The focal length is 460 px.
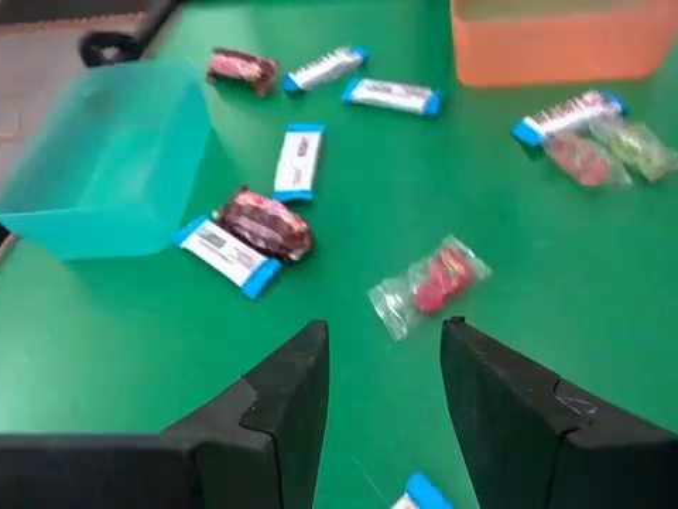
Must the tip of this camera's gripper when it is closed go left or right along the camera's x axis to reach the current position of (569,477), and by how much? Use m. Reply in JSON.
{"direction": "right", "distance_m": 0.017}

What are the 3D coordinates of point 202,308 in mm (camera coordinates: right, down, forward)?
(-98, 39, 332)

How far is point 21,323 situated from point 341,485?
0.915 feet

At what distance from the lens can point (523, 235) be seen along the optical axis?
0.319 metres

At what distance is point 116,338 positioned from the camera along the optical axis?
33.0 cm

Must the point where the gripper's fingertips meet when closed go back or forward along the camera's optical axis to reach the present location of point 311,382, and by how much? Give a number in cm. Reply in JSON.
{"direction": "back", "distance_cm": 3.0}

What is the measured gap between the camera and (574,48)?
1.242 feet

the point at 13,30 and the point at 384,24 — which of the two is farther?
the point at 13,30

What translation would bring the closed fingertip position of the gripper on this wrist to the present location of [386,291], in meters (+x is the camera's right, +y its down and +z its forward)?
(0.021, 0.005, 0.203)

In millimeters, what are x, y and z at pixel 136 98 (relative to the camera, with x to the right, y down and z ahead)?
(-199, -153, 451)

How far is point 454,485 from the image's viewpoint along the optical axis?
23.7cm

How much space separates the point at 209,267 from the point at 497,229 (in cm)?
21.7

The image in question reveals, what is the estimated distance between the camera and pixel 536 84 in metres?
0.411

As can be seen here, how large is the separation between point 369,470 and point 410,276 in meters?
0.127

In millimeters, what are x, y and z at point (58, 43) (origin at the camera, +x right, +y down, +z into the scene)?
(-1636, -1233, 2675)

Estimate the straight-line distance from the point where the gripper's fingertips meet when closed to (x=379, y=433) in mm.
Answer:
171

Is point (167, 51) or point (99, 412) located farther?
point (167, 51)

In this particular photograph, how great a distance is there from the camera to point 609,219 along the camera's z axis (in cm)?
31.3

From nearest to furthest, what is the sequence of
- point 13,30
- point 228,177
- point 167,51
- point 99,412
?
1. point 99,412
2. point 228,177
3. point 167,51
4. point 13,30

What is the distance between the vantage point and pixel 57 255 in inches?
14.77

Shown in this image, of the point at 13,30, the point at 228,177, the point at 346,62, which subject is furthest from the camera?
the point at 13,30

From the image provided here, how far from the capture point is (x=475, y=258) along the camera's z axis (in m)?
0.311

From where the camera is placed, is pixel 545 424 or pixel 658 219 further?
pixel 658 219

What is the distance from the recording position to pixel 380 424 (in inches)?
10.29

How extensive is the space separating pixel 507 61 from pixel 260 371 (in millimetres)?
405

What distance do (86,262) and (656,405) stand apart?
411 millimetres

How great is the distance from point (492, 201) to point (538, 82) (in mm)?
150
